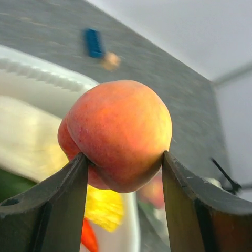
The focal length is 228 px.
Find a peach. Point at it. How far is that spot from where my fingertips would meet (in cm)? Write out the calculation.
Where the fingertips would meet: pixel (124, 155), depth: about 14.9 cm
Peach: pixel (117, 132), depth: about 12.3 cm
Ahead = object depth - fingertip depth = 12.3 - 14.9 = -2.6 cm
Right of the fingertips: about -0.4 cm
Down from the fingertips: about -1.6 cm
Straight-line distance = sqrt(ahead^2 + right^2 + down^2) = sqrt((-2.6)^2 + (-0.4)^2 + (-1.6)^2) = 3.1 cm
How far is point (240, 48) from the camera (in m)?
0.834
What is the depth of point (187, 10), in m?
0.671
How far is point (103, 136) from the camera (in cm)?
12.3
